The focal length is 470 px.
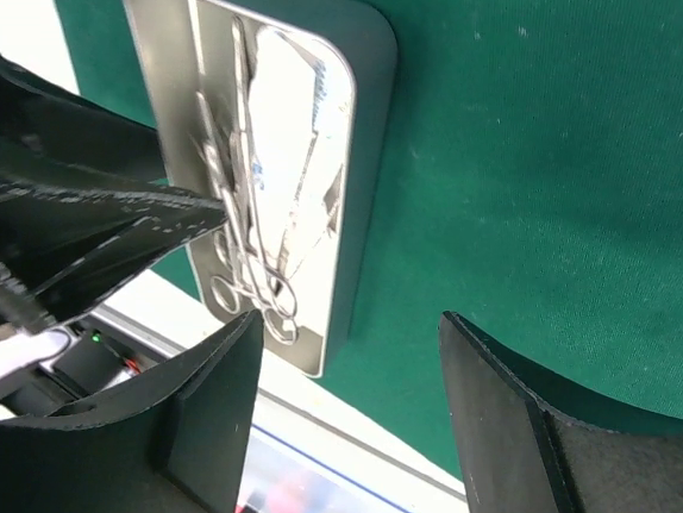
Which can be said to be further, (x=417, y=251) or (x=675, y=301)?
(x=417, y=251)

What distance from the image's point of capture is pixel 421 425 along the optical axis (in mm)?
307

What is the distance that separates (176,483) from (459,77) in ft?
0.42

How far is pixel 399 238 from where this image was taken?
0.20 meters

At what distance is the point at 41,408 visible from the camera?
478 millimetres

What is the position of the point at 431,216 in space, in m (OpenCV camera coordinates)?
(0.035, -0.016, 0.184)

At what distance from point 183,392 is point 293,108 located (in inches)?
4.83

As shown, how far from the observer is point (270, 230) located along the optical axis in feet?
0.76

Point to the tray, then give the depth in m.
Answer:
(370, 113), 0.146 m

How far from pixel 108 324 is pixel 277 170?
1.387ft

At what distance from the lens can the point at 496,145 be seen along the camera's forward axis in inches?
5.91

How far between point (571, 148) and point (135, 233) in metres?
0.16

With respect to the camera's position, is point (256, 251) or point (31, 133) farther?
point (256, 251)

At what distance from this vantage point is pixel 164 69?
18.0cm

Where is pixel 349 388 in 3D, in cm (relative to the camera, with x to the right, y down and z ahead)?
(0.5, 9.3, 32.7)

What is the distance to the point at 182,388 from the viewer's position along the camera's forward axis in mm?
84

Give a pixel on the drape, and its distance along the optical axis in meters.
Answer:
[537,148], 0.143 meters

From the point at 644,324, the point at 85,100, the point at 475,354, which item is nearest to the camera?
the point at 475,354

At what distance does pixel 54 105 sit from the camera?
17.6cm
